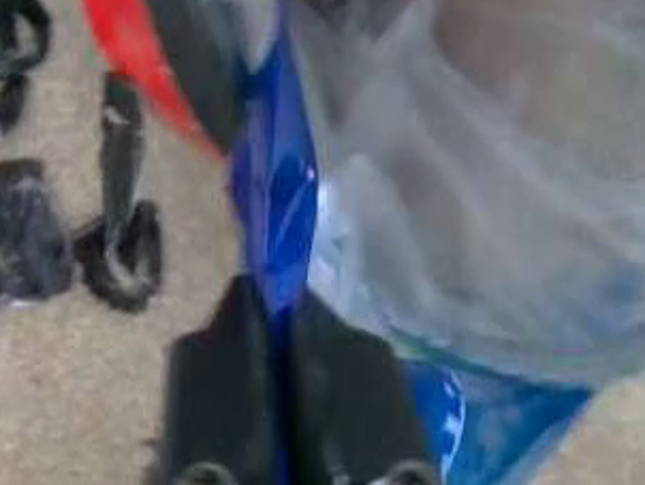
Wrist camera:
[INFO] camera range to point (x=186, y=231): 49.6 cm.
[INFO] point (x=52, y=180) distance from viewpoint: 47.6 cm.
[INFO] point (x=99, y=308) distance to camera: 45.6 cm.
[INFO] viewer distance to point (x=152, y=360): 45.7 cm.
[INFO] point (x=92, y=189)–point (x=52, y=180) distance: 2.9 cm.
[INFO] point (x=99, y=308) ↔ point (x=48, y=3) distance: 19.5 cm.
